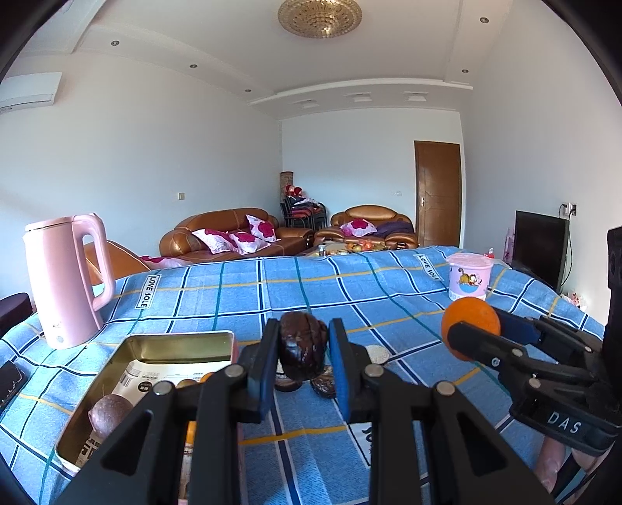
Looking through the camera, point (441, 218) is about 3.75 m away.
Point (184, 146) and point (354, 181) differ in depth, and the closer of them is point (184, 146).
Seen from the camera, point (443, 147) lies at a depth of 3.37 m.
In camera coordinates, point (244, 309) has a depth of 0.39 m.
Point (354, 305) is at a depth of 0.41 m.
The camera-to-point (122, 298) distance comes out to 0.39 m.
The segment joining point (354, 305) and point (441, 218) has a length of 4.22 m.
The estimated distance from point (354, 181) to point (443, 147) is 1.85 m.
